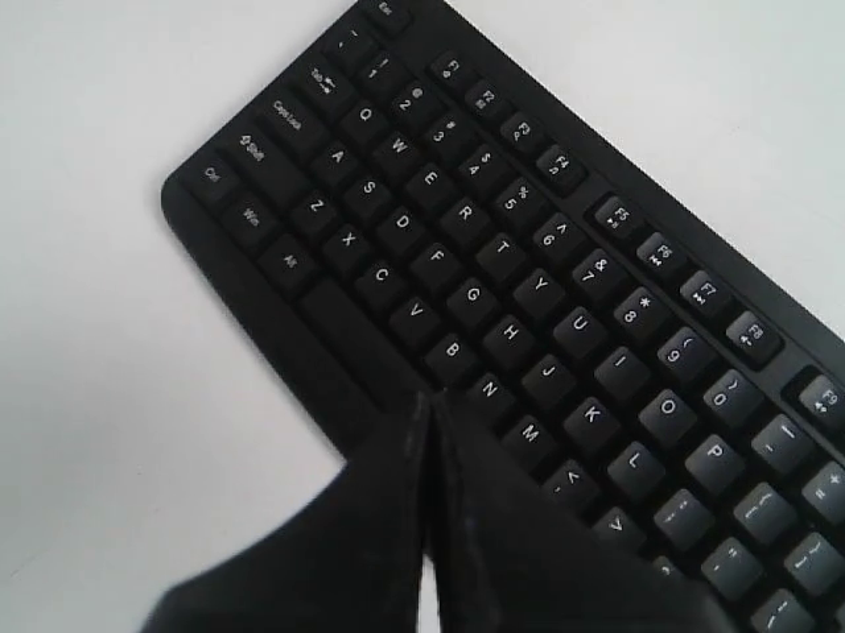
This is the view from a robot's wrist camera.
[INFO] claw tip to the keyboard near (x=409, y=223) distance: 13 centimetres.
